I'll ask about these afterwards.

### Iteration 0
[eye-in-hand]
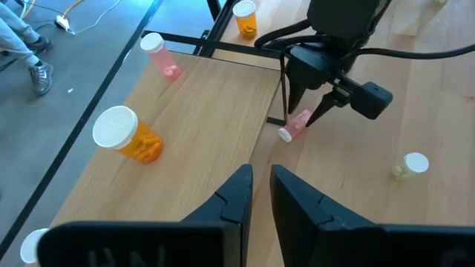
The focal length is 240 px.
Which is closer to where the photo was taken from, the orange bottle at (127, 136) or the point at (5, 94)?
The orange bottle at (127, 136).
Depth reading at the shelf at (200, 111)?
309 mm.
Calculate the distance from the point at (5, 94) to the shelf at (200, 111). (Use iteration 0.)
2193 mm.

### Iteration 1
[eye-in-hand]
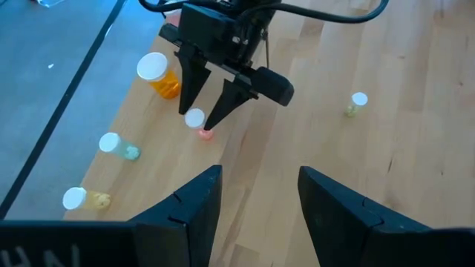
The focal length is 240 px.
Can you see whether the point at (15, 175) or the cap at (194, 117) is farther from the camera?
The point at (15, 175).
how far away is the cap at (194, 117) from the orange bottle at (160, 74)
83 mm.
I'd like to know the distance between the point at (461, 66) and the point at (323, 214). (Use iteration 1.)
646 mm.
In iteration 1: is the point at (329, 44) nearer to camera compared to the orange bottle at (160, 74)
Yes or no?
No.
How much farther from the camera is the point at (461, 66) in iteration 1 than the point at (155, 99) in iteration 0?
183 mm.
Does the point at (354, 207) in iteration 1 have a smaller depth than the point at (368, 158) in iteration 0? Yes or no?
Yes.
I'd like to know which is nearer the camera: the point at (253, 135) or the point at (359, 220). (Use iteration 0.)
The point at (359, 220).
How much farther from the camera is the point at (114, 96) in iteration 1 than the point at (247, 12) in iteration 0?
999 mm.
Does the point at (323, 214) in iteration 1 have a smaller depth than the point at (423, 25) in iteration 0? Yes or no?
Yes.
